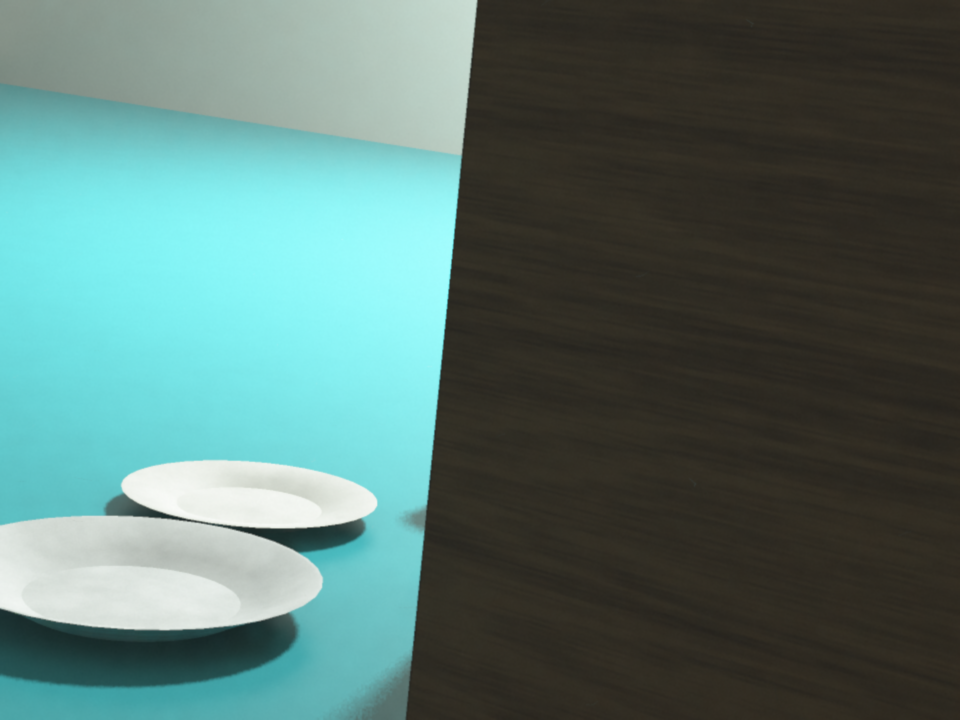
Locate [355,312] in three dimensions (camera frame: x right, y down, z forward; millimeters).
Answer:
(-156, -60, 2435)

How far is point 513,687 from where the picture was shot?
35.17 inches

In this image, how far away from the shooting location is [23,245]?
2.716 meters

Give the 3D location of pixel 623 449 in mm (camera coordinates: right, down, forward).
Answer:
(63, 39, 849)

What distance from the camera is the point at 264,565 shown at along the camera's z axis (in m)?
1.280

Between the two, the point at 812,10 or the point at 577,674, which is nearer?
the point at 812,10

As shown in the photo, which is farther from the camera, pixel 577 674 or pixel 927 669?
pixel 577 674

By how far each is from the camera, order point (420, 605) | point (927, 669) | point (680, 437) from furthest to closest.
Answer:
1. point (420, 605)
2. point (680, 437)
3. point (927, 669)

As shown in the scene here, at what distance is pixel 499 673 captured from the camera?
0.897 metres

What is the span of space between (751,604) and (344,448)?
2.982 ft

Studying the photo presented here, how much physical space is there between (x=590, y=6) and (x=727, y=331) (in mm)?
153

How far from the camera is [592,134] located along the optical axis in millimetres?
843

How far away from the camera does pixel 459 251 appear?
887 mm

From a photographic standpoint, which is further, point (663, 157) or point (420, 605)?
point (420, 605)

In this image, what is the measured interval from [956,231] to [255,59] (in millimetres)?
4953

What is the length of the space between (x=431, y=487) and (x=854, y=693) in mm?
221

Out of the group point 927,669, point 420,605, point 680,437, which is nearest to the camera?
point 927,669

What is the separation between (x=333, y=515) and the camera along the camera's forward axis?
4.723ft

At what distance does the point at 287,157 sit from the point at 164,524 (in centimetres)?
330.0

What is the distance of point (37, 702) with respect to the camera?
1.044 m

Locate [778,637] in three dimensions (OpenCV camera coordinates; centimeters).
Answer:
(12.5, 11.7, 81.7)

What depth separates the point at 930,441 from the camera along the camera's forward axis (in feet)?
2.532

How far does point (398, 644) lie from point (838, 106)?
0.538 meters
